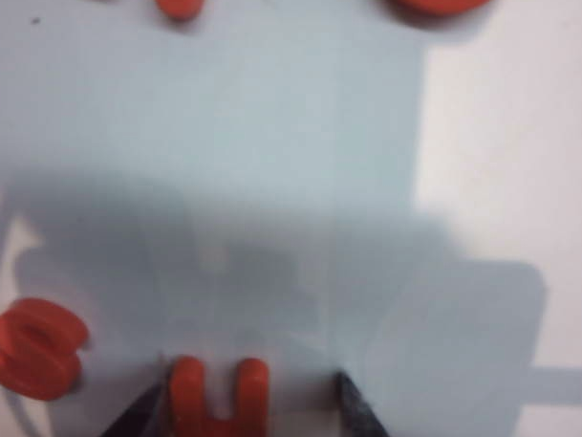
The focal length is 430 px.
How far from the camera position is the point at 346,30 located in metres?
0.075

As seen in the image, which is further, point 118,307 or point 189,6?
point 118,307

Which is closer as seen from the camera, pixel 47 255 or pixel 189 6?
pixel 189 6

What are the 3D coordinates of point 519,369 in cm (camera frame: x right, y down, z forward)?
(5.1, 3.4, 9.7)

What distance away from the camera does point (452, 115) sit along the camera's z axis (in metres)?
0.079

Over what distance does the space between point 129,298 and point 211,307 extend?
1.8cm

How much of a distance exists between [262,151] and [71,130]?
0.120 ft

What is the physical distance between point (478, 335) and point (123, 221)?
0.259 feet

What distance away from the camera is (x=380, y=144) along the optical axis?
8.1 centimetres

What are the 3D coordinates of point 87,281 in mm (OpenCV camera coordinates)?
(-44, 14, 95)

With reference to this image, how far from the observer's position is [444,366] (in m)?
0.098

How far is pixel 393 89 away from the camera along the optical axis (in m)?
0.078

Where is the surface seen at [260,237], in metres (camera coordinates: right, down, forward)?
(-0.006, 0.004, 0.089)

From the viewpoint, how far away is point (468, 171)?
0.082 meters

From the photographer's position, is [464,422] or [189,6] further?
[464,422]

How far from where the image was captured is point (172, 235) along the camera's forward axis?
0.295 feet

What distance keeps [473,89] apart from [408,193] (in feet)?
0.071

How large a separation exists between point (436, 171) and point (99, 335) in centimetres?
8.1

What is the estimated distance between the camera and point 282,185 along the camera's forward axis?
8.5 centimetres

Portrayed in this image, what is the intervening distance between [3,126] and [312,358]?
79 mm

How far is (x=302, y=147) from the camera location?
82 millimetres
